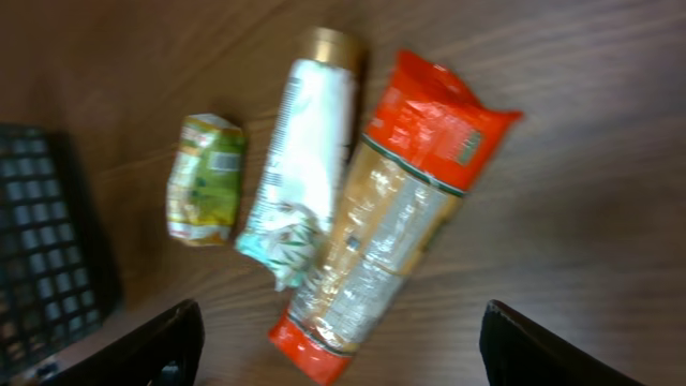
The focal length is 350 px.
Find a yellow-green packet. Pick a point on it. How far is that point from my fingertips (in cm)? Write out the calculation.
Where the fingertips would meet: pixel (339, 319), depth ≈ 9.5 cm
Yellow-green packet: pixel (204, 186), depth ≈ 35.8 cm
Ahead = object depth - fingertip depth = 35.8 - 9.5 = 26.3 cm
Right of the fingertips ≈ -14.0 cm
Down from the fingertips ≈ -4.0 cm
Distance = sqrt(ahead^2 + right^2 + down^2) = sqrt(26.3^2 + (-14.0)^2 + (-4.0)^2) = 30.1 cm
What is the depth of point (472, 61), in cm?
24.7
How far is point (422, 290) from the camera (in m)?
0.294
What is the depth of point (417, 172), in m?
0.244
